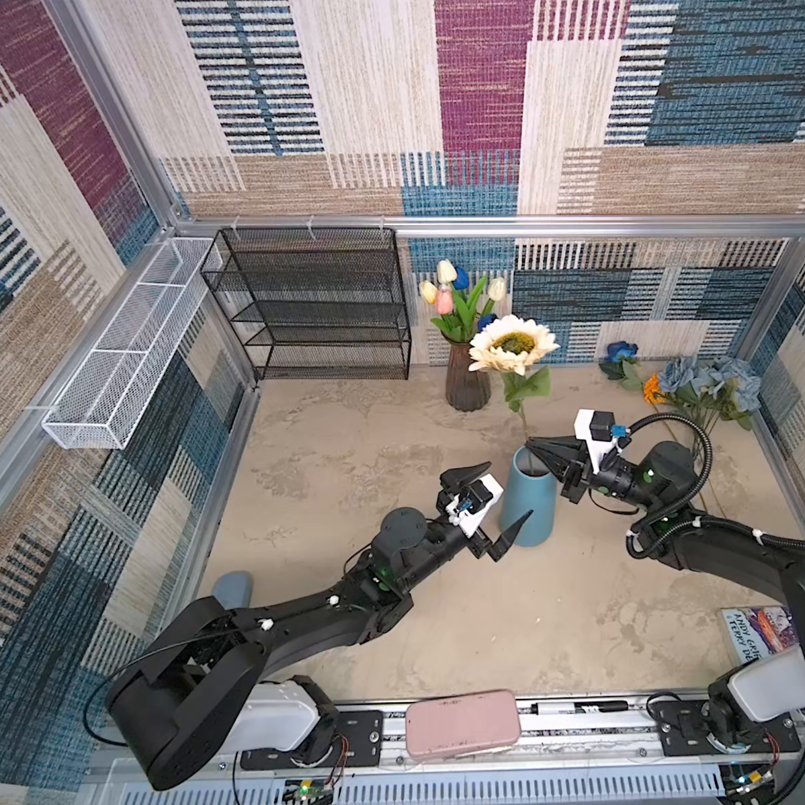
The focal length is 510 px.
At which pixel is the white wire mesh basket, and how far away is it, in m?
(167, 291), 0.893 m
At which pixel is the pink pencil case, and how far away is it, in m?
(461, 724), 0.753 m
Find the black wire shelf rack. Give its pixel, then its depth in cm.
(308, 302), 112.9 cm
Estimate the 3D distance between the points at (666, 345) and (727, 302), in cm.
16.6
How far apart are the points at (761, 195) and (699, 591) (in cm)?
74.6
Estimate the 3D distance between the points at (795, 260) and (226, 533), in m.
1.257
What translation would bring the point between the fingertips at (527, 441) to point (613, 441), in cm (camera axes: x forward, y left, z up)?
-9.0, -10.4, 0.5
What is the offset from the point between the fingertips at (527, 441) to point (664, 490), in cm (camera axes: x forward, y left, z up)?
-10.2, -16.7, -5.8
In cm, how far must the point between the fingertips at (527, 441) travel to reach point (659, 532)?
22.0
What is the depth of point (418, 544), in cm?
61.4
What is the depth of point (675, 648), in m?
0.836
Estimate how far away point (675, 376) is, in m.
1.092
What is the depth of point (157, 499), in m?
0.901
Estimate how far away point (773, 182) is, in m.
0.945
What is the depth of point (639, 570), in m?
0.921
